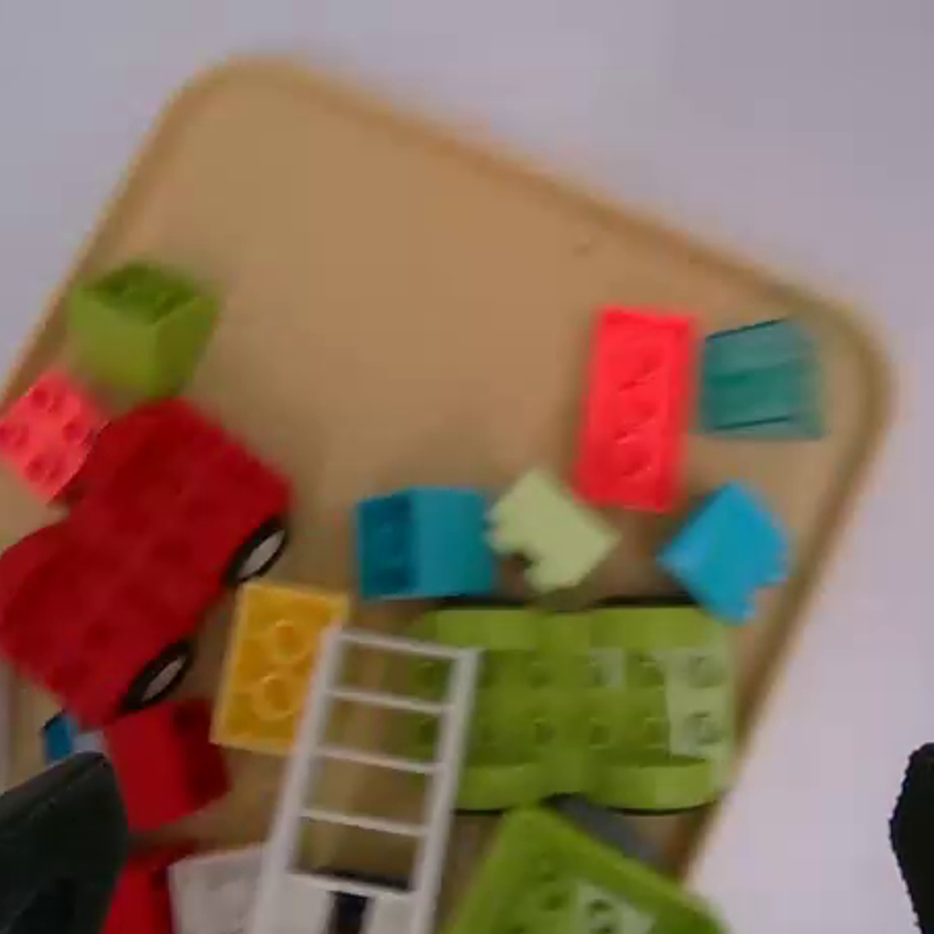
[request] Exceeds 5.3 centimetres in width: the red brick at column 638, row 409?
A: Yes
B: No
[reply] B: No
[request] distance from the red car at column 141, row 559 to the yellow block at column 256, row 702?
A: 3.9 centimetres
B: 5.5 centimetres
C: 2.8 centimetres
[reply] B: 5.5 centimetres
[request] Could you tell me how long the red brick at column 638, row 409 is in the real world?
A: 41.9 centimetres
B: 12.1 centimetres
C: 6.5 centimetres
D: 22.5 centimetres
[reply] C: 6.5 centimetres
